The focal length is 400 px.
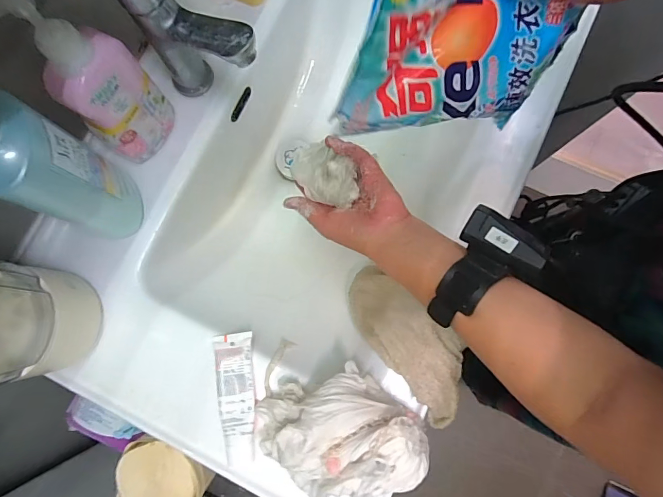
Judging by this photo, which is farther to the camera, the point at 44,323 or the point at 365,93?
the point at 44,323

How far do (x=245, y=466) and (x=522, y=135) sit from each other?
0.507 m

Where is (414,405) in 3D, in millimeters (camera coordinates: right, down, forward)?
(91, 173, 439)

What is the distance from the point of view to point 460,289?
1.107 ft

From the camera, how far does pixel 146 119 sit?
440mm

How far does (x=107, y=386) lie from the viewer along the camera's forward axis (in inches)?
17.30

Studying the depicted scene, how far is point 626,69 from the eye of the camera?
737 mm

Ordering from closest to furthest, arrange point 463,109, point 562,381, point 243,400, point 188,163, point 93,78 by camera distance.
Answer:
point 562,381
point 463,109
point 93,78
point 243,400
point 188,163

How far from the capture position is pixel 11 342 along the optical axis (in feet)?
1.150

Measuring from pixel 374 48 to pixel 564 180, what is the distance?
116.5cm

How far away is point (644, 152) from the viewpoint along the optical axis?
1295 millimetres

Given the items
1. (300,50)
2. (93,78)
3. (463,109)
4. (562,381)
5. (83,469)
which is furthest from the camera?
(83,469)

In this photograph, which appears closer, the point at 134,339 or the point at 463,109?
the point at 463,109

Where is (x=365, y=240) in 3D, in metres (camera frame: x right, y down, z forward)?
(0.034, -0.008, 0.398)

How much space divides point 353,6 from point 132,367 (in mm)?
588

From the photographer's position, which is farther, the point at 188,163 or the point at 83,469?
the point at 83,469

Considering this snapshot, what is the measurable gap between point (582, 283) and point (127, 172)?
21.27 inches

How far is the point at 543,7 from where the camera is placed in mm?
276

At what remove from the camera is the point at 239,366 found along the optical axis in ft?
1.438

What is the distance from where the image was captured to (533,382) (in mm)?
302

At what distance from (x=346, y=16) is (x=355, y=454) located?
59.9cm

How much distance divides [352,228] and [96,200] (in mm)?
257

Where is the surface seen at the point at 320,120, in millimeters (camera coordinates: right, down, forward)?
(-19, -225, 691)
